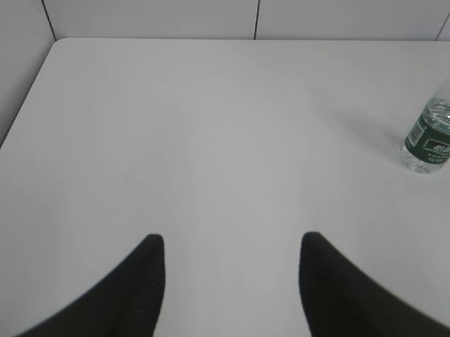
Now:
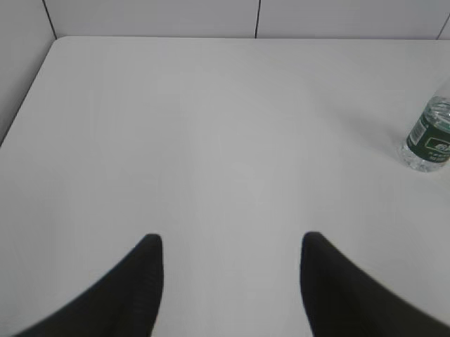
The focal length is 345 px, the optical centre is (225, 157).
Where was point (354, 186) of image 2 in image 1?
[353, 187]
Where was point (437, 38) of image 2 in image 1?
[436, 39]
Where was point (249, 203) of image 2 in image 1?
[248, 204]
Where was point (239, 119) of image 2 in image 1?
[238, 121]
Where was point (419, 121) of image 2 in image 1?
[417, 123]
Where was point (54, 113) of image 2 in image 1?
[54, 114]
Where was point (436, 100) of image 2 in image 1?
[434, 102]
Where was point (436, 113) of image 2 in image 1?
[435, 114]
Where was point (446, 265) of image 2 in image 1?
[445, 266]
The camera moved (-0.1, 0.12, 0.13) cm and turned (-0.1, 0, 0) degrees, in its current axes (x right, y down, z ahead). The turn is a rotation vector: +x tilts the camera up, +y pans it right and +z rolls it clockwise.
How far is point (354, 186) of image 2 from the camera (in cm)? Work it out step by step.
Match in image 1: (353, 187)
Lens distortion: small
Without the rotation = (353, 187) rotated by (0.1, 0, 0) degrees = (353, 186)
Shift in x = 353 - 354 = -1 px, too small to triangulate
Depth by eye ≈ 46.7 cm
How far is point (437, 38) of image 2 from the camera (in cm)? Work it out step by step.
Match in image 1: (436, 39)
Lens distortion: small
Without the rotation = (436, 39) rotated by (0.1, 0, 0) degrees = (436, 38)
Shift in x = 436 - 437 = -1 px, too small to triangulate
Depth by eye ≈ 75.1 cm
